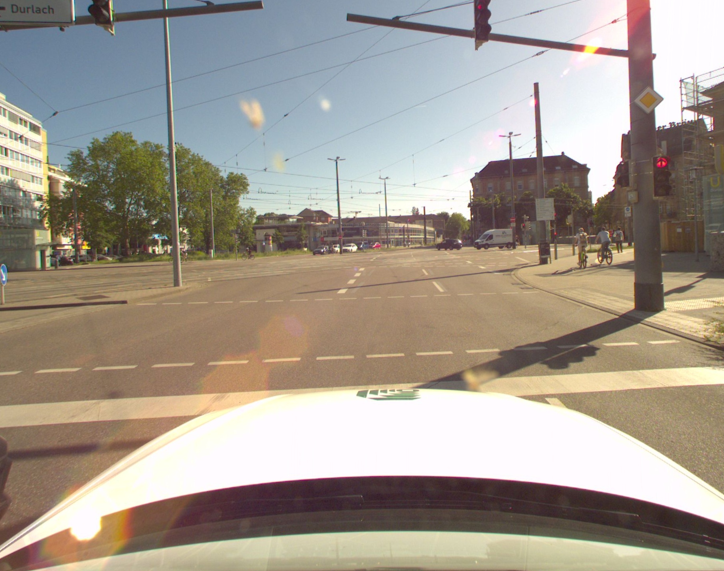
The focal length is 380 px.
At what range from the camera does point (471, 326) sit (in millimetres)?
6978

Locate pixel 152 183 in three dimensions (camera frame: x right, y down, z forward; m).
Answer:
(-30.87, -15.11, 57.44)

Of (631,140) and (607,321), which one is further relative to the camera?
(631,140)

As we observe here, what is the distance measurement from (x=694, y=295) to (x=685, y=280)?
113 inches

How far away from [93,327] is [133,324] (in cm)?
71

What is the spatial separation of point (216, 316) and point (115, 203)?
59.2 m

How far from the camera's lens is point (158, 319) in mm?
8625

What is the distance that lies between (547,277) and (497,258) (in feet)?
45.0

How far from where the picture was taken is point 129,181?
2160 inches

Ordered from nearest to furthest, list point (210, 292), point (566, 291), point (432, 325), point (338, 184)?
1. point (432, 325)
2. point (566, 291)
3. point (210, 292)
4. point (338, 184)

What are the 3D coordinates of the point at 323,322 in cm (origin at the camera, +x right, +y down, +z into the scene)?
(-73, 69, 779)

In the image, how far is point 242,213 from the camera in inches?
3045

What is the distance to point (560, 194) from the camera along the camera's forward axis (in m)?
70.9

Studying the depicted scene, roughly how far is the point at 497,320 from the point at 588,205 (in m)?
78.0

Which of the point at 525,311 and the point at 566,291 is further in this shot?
the point at 566,291

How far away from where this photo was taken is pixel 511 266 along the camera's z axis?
68.6 feet

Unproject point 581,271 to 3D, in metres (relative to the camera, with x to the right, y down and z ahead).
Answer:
(9.31, -0.60, 15.74)

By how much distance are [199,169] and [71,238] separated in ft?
72.0

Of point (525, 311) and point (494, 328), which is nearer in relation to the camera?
point (494, 328)

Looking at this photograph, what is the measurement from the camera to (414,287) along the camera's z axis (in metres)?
13.4

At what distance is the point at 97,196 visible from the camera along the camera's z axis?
183 feet

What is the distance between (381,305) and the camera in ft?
32.0

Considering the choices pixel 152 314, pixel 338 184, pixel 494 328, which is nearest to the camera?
pixel 494 328
